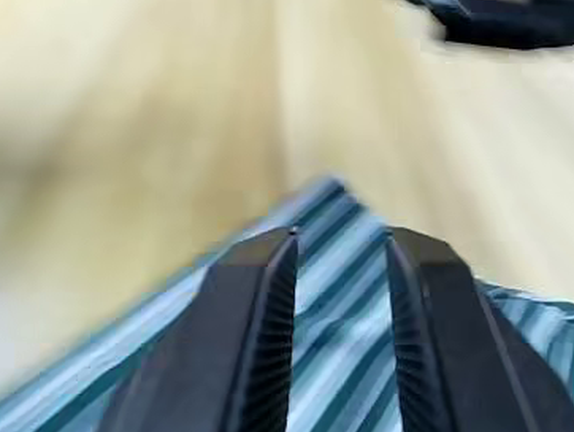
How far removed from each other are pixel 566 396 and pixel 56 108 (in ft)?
1.17

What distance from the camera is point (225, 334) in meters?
0.07

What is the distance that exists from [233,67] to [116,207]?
177 mm

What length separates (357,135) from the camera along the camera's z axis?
1.161 ft

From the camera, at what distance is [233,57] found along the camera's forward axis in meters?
0.42

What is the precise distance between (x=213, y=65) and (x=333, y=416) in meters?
0.30

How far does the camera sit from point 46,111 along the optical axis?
0.34 meters

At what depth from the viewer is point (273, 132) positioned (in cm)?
34.8

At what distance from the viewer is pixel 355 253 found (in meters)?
0.27

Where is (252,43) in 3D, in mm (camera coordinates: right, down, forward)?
(-31, -157, 438)

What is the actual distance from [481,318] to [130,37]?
0.43 metres

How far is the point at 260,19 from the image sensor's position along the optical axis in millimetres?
475

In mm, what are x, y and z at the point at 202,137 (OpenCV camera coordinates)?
(-58, -54, 338)

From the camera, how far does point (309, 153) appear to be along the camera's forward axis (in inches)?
13.14

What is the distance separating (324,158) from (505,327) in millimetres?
272

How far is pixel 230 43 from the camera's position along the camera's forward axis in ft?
1.43

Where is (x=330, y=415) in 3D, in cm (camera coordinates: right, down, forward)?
(1.8, 8.0, 19.8)

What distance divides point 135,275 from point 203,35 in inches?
10.51
